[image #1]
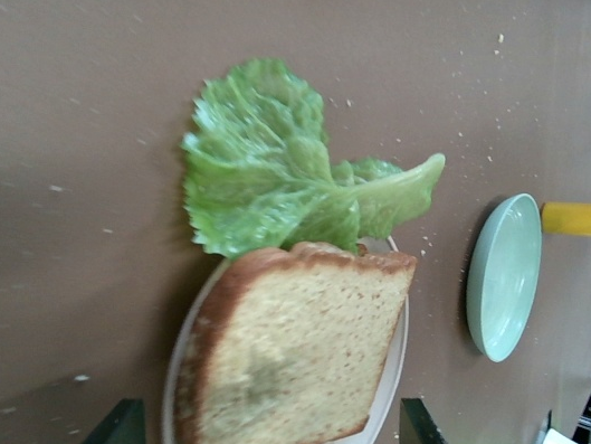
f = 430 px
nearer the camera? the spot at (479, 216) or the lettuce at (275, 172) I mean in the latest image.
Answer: The lettuce at (275, 172).
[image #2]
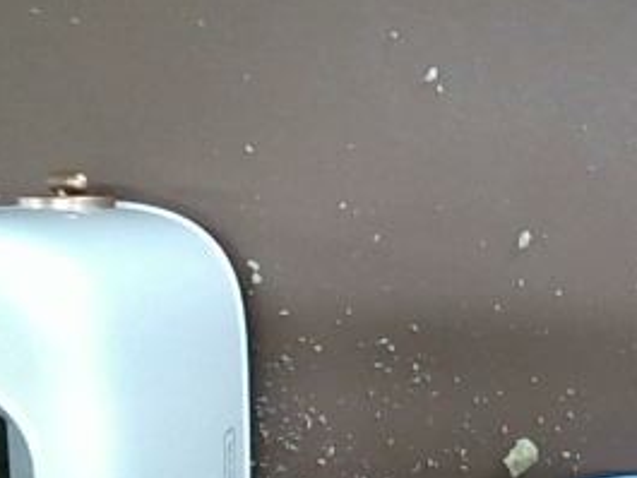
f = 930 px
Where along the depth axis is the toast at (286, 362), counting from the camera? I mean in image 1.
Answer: 19.9 cm.
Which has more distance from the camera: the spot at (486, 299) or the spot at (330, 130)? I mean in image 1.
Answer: The spot at (486, 299).
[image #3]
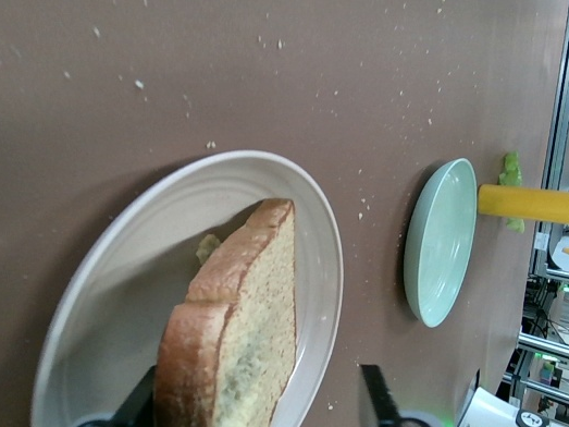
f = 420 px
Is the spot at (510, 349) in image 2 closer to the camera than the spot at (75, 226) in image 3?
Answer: Nope.
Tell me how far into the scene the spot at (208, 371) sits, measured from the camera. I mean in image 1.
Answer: 17.5 cm.
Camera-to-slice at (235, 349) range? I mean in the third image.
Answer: 15.2 cm.
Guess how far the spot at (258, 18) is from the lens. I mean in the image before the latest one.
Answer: 45.0 cm.
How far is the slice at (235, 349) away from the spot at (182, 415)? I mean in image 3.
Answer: 2.9 cm.
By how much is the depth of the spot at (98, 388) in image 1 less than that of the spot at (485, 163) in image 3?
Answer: 49.7 cm.
